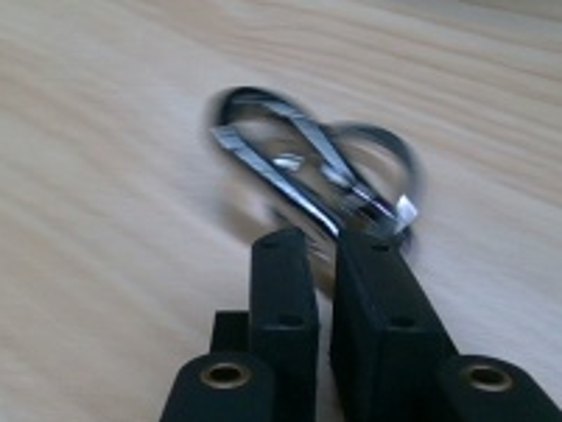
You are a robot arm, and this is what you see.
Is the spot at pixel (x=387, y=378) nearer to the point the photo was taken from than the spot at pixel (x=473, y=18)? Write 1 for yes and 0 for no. 1
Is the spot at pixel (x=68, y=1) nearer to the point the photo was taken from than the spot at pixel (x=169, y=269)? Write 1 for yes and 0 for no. 0
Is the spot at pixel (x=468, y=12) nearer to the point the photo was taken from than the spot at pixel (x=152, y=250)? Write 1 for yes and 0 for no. 0
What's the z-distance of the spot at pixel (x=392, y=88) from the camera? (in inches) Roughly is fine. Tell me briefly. Close to 5 inches.
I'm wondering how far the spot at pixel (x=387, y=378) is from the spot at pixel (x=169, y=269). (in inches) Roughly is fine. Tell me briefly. Around 2 inches.
